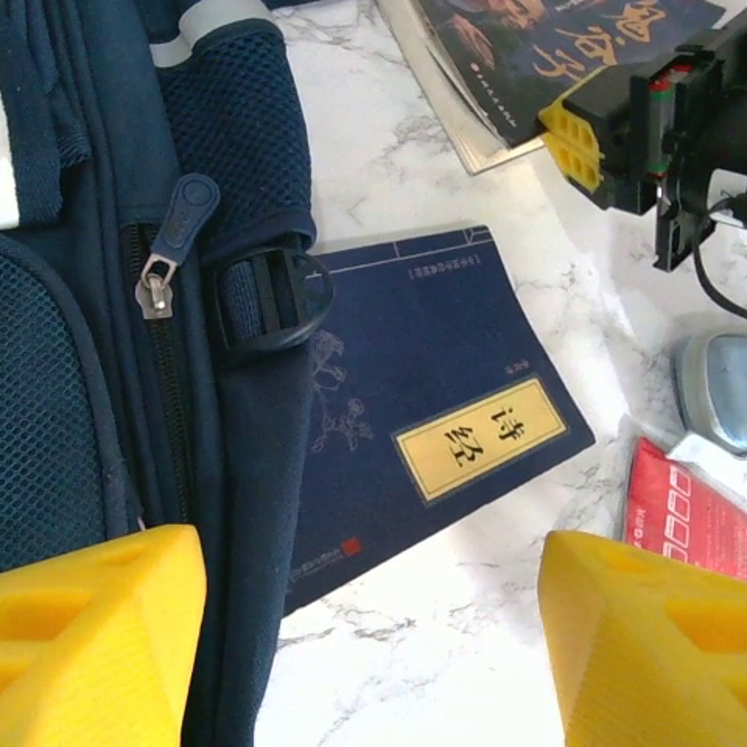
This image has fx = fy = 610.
1. Is the hand placed to the right of the navy book at (x=442, y=405)? Answer yes or no.
No.
2. Quick question: if the gripper goes left, does it move away from the dark book at (x=512, y=55)? Answer yes or no.
Yes.
3. Horizontally in the image, is the dark book at (x=512, y=55) on the left or the right of the backpack at (x=100, y=294)?
Right.
